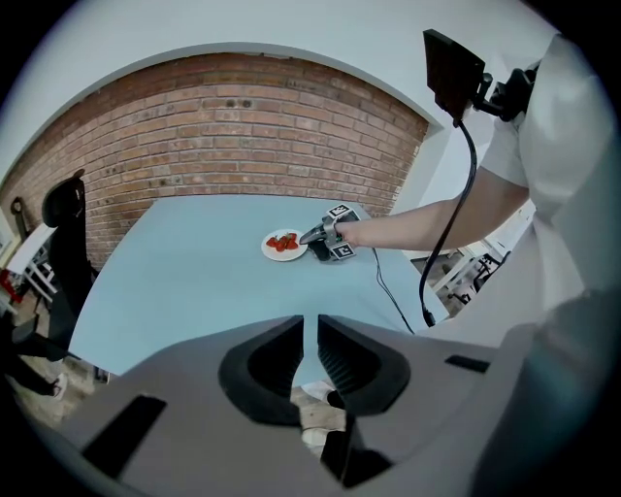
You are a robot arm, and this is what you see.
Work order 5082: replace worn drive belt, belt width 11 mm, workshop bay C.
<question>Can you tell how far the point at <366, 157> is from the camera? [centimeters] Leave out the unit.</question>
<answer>72.3</answer>
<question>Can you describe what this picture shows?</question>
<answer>A wide-angle view from a gripper shows a light blue table in front of a brick wall, with an arm reaching in from the right and holding a device beside a white plate of small red items.</answer>
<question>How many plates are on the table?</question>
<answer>There is one plate on the table.</answer>
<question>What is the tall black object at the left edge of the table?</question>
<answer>It is a black office chair.</answer>
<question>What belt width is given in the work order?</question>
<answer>11 mm</answer>
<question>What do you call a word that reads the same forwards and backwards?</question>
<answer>It is called a palindrome.</answer>
